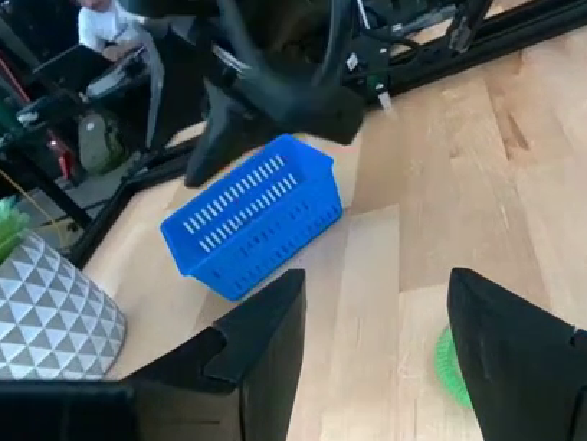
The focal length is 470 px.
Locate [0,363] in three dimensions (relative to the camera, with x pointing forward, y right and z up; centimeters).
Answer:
(38.0, -22.4, -11.0)

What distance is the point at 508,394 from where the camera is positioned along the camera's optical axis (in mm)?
76

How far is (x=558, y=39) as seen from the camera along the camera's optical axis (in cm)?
46.9

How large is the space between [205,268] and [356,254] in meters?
0.122

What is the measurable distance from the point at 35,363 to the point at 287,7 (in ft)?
1.101

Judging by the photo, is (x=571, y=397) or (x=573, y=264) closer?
(x=571, y=397)

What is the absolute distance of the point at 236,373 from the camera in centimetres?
6.1

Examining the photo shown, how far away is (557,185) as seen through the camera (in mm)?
322

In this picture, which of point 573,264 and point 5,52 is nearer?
point 573,264

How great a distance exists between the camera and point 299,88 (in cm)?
21.9

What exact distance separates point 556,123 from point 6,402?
42.6 centimetres

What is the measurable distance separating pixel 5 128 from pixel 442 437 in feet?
8.487

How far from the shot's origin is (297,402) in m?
0.302

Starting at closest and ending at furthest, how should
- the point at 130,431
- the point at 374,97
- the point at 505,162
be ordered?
the point at 130,431, the point at 505,162, the point at 374,97

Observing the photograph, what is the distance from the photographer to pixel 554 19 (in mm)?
478

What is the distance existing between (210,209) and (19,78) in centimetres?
349.4

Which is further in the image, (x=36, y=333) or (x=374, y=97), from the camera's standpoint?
(x=374, y=97)

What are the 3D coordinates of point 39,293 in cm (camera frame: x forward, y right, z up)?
(39.5, -20.3, -5.8)

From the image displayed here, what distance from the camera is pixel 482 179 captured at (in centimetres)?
36.8

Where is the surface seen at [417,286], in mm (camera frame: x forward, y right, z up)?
(322, 88, -46)

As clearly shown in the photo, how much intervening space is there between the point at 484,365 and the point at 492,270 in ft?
0.767

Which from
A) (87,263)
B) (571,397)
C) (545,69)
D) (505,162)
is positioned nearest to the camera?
(571,397)

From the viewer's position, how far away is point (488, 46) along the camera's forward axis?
0.503 metres
